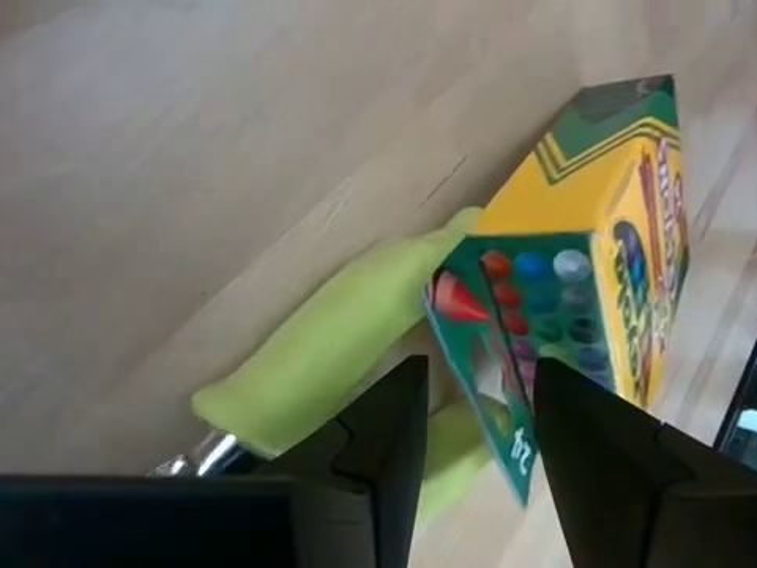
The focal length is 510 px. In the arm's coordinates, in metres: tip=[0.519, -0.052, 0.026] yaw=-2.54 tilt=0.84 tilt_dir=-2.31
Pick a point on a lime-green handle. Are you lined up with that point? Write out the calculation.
Lime-green handle: pixel (331, 341)
Going straight down, the gripper lands at: (464, 374)
Error right in the image ≈ -0.026 m
Error up in the image ≈ 0.011 m
Image right, in the arm's axes = (cos(yaw), sin(yaw)) = (cos(-2.54), sin(-2.54)) = (-0.824, -0.566)
Image up, in the arm's axes = (-sin(yaw), cos(yaw)) = (0.566, -0.824)
Move = error right × image right + error up × image up = -0.026 × (-0.824, -0.566) + 0.011 × (0.566, -0.824) = (0.028, 0.006) m
Target = tip + move = (0.519, -0.052) + (0.028, 0.006) = (0.547, -0.046) m
Length of the move = √(0.028² + 0.006²) = 0.029 m
Lined up (within 0.02 m)? 0.029 ≥ 0.02, so no
